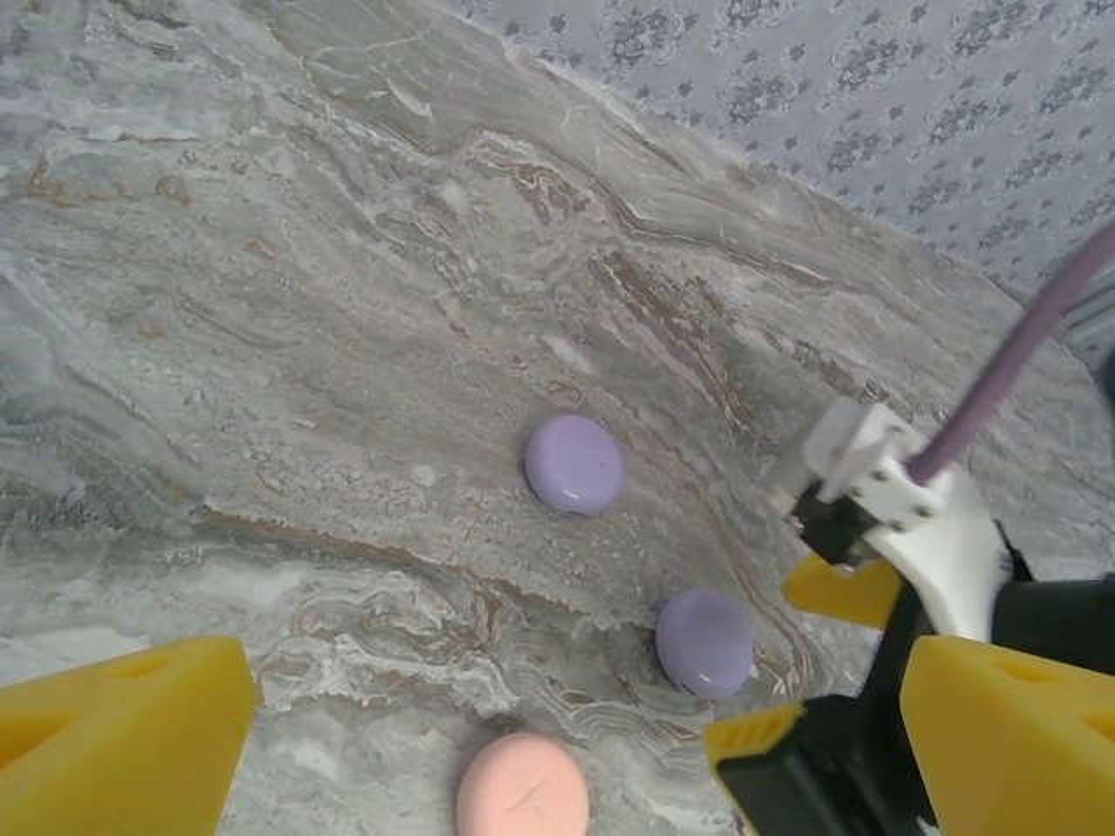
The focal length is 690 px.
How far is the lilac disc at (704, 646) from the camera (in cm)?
30.7
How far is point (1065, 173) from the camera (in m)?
0.65
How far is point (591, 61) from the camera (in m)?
0.52
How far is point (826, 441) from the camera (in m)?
0.20
